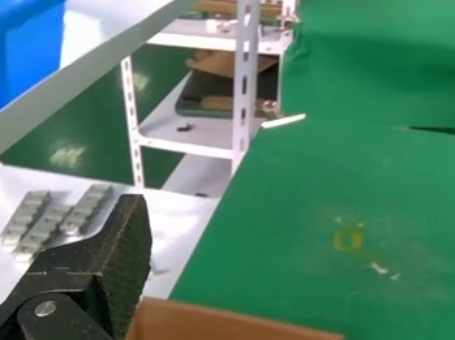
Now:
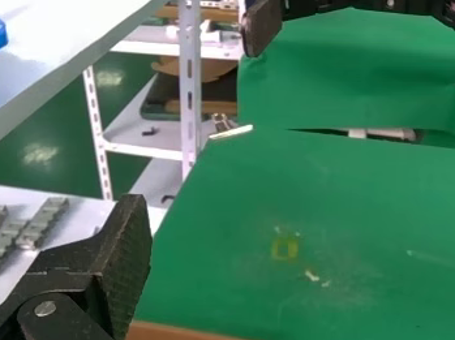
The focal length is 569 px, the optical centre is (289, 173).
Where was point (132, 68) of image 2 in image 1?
[161, 68]
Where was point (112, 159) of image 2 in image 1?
[146, 154]
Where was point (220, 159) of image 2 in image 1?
[274, 147]
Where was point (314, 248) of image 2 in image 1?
[379, 239]
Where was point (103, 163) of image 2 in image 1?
[137, 158]
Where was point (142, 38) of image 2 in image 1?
[182, 31]
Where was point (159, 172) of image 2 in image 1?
[191, 170]
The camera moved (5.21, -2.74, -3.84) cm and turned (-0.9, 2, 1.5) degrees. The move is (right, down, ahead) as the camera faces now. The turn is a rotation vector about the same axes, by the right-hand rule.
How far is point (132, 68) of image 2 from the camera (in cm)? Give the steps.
Match in image 1: (161, 68)
Lens distortion: small
With the camera's turn undone = (161, 68) rotated by (0.9, -2, -1.5) degrees = (137, 61)
Parallax in y = 61 - 68 = -7 px, too small to triangulate
Depth: about 288.4 cm
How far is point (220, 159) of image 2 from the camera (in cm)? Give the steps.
Match in image 1: (274, 147)
Lens distortion: small
With the camera's turn undone = (274, 147) rotated by (0.9, -2, -1.5) degrees = (253, 139)
Parallax in x = 253 - 220 = 33 px
Pixels from centre = 253 - 289 = -36 px
Depth = (focal length * move right - pixels from centre * move ahead) / parallax = (569 * 5.21 - (-36) * (-3.84)) / 33 = (2964.49 - 138.24) / 33 = 2826.25 / 33 = 85.6 cm
